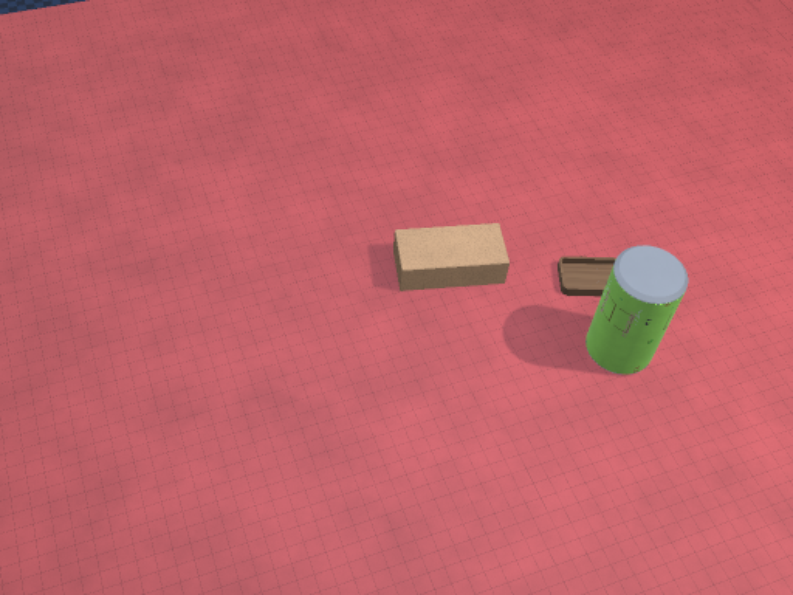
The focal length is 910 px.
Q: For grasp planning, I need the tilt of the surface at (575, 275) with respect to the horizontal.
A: 0°
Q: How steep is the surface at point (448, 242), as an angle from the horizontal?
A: 0°
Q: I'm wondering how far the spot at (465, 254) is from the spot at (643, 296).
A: 199 mm
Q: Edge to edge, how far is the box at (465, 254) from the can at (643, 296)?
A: 99 mm
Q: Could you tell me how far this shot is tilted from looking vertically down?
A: 37°
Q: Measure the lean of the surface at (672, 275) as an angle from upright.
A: 90°
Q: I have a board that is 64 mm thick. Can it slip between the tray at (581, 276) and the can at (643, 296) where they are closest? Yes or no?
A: No
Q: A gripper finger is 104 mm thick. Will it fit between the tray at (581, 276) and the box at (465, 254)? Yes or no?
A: No
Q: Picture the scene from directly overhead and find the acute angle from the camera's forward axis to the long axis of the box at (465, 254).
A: 78°
